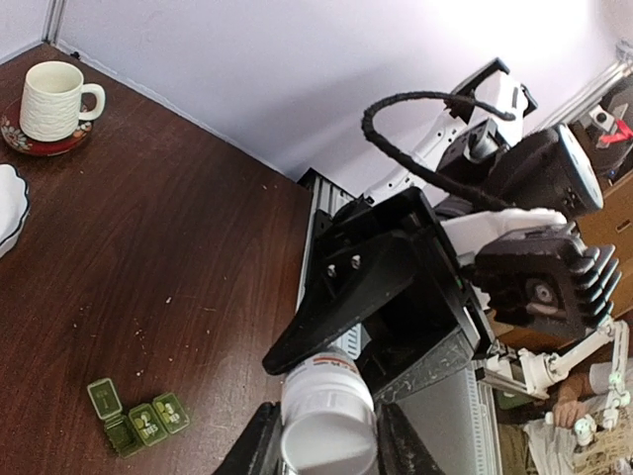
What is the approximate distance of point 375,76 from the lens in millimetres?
577

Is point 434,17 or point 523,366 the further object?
point 523,366

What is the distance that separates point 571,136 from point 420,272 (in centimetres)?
14.8

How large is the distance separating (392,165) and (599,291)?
2.216ft

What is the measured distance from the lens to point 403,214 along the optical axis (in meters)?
0.159

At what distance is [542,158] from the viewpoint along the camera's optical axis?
161 millimetres

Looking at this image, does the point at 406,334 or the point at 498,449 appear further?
the point at 498,449

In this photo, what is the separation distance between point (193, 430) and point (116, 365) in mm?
112

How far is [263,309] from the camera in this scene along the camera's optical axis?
470mm

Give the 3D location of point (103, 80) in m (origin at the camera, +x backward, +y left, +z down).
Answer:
(-0.497, 0.435, -0.328)

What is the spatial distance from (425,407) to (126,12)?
3.205 feet

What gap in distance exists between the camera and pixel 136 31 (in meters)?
0.508

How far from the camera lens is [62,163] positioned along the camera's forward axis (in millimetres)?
369

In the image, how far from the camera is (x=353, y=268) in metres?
0.166

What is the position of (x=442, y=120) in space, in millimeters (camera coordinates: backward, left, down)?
(-451, -174, -190)

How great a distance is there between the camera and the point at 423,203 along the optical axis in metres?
0.156

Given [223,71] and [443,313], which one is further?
[223,71]

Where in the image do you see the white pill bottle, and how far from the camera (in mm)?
(326, 396), 93 mm
